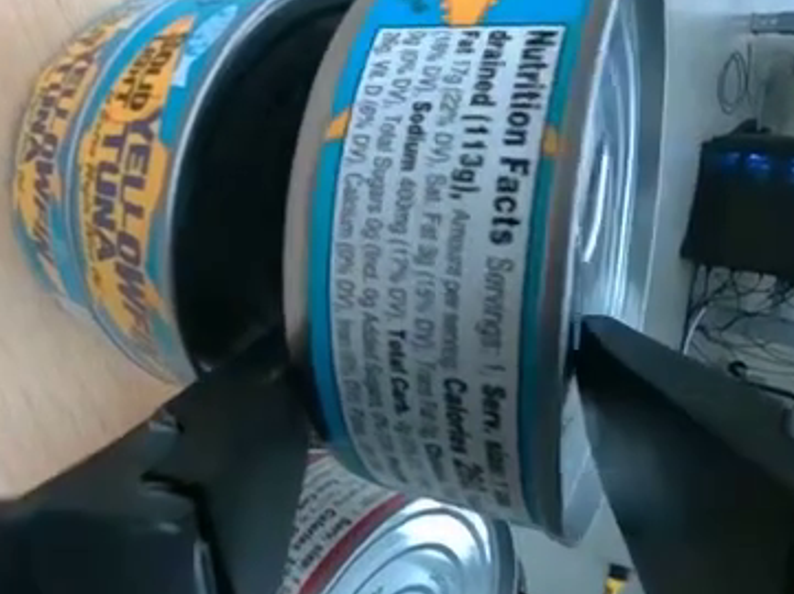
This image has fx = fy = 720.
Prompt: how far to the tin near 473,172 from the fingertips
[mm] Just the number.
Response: 35

